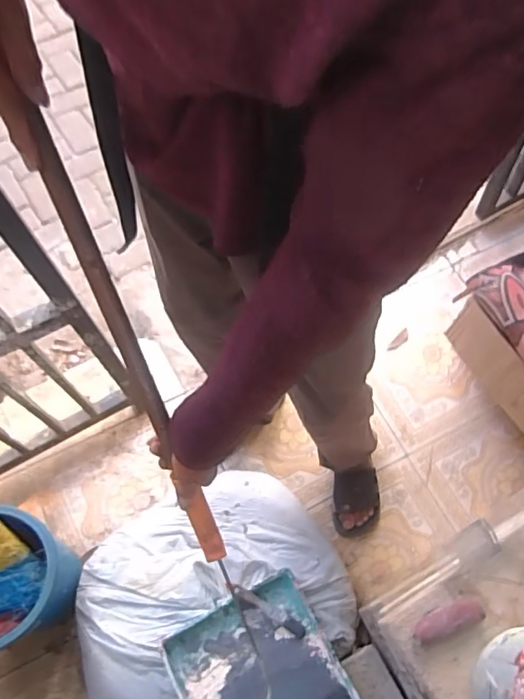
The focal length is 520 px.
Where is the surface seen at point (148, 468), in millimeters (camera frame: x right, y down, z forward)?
(-270, 292, 1270)

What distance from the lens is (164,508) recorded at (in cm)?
112.7

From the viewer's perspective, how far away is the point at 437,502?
1165 millimetres

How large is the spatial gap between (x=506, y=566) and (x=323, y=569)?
41.7cm

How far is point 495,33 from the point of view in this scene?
175 millimetres

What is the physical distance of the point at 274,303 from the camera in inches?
16.13

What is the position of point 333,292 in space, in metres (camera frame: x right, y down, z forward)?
(0.050, -0.036, 0.359)

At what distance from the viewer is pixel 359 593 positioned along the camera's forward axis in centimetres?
107.4

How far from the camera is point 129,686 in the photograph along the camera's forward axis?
93.9 cm

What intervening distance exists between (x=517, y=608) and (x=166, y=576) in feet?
2.181

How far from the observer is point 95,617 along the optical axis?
3.291ft

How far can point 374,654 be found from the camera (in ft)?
3.115

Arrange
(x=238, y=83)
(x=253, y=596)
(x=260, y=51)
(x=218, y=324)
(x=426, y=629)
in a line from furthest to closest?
(x=253, y=596) > (x=218, y=324) > (x=426, y=629) > (x=238, y=83) > (x=260, y=51)

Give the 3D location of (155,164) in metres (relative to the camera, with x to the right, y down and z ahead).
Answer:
(-0.097, -0.169, 0.540)

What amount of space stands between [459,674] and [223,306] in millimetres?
636

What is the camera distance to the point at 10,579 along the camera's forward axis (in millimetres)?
950

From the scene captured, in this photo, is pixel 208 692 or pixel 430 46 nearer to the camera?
pixel 430 46

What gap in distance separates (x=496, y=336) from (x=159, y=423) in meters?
0.843

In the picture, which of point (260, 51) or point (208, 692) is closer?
point (260, 51)

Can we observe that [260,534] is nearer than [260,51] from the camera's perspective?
No

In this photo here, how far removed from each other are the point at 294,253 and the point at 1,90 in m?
0.257

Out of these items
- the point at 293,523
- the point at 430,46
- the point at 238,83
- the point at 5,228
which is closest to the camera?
the point at 430,46

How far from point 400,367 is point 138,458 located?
692mm
